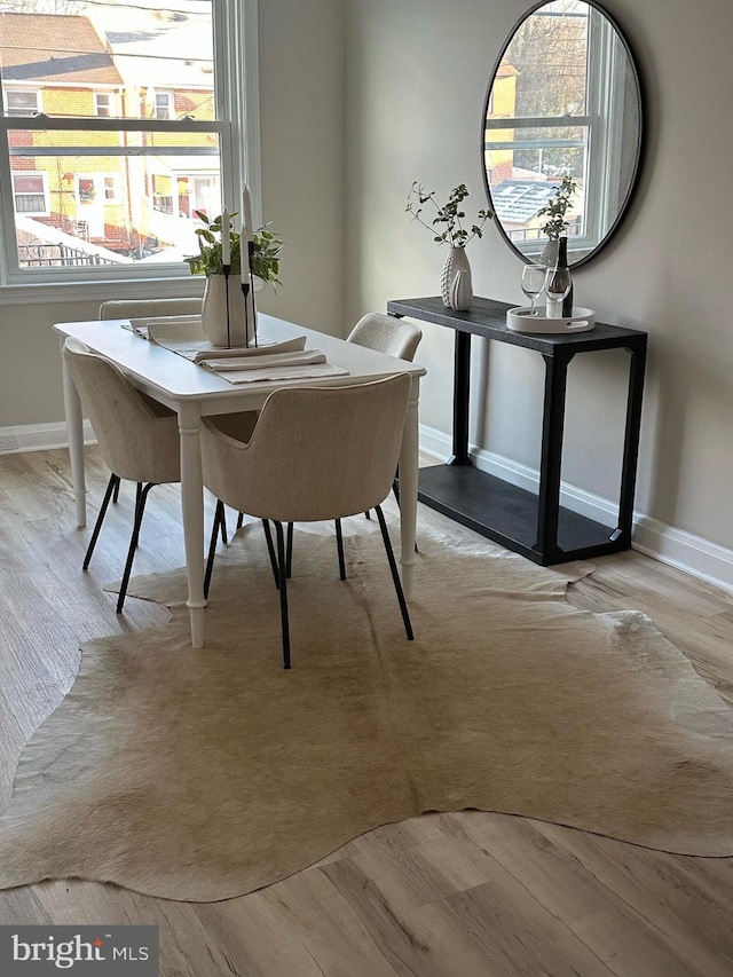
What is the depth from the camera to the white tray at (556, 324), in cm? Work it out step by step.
Opposite edges: (506, 320), (595, 320)
Actual size across the line of sight ≈ 30.5 cm
Size in pixels = 595 − 506 = 89 px
Focal length ≈ 1040 px
Depth = focal length × actual size / size in pixels = 1040 × 30.5 / 89 = 356.4 cm
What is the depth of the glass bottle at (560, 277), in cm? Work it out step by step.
Opposite edges: (560, 236), (560, 318)
Actual size across the line of sight ≈ 28.3 cm
Size in pixels = 318 − 236 = 82 px
Depth = focal length × actual size / size in pixels = 1040 × 28.3 / 82 = 358.9 cm
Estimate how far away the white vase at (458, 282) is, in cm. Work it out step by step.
Opposite edges: (457, 246), (456, 311)
Actual size across the line of sight ≈ 25.2 cm
Size in pixels = √((457 − 456)² + (311 − 246)²) = 65 px
Depth = focal length × actual size / size in pixels = 1040 × 25.2 / 65 = 403.2 cm
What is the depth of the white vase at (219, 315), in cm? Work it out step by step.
Opposite edges: (231, 274), (231, 347)
Actual size across the line of sight ≈ 22.6 cm
Size in pixels = 347 − 274 = 73 px
Depth = focal length × actual size / size in pixels = 1040 × 22.6 / 73 = 322.0 cm
